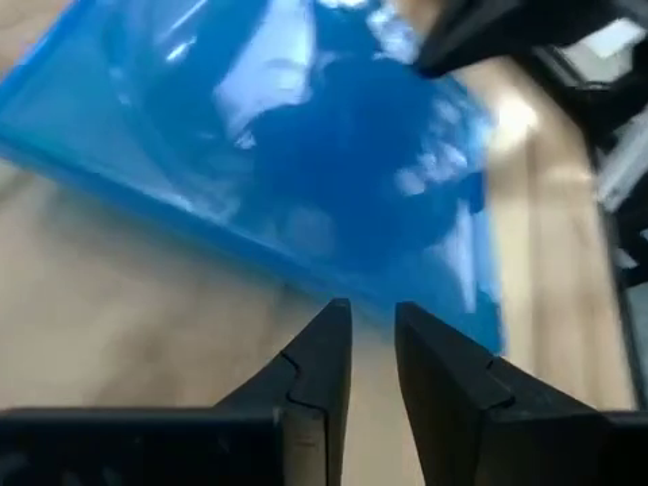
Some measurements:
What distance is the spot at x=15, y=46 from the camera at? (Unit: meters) 0.132 meters.
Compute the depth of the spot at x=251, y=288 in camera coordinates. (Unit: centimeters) 13.9 centimeters or so.
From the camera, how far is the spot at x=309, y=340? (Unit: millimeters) Depth: 81 millimeters.
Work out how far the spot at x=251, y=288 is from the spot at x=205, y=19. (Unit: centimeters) Best guess: 11.6 centimeters.
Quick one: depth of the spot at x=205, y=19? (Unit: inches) It's about 7.1 inches away.
